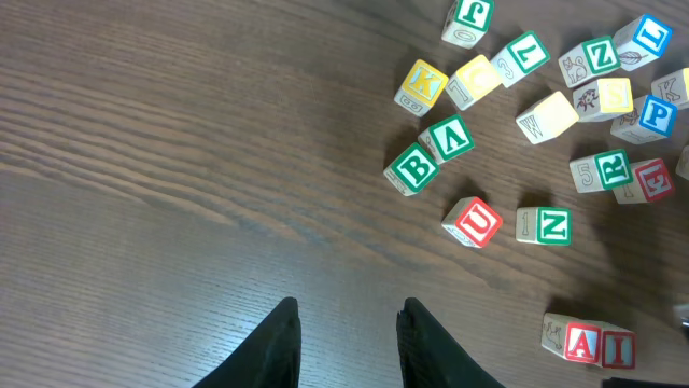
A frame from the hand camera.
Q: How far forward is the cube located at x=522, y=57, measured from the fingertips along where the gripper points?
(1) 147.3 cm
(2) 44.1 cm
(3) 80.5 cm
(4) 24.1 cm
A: (4)
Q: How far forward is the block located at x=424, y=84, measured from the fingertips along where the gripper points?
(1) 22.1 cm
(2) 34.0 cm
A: (1)
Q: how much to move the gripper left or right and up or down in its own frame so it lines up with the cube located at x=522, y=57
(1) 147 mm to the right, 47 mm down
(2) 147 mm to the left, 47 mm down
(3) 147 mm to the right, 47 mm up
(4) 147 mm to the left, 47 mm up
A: (3)
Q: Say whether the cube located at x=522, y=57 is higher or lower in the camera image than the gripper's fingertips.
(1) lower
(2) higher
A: (2)
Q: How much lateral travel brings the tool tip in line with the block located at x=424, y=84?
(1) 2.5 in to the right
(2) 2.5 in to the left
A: (1)
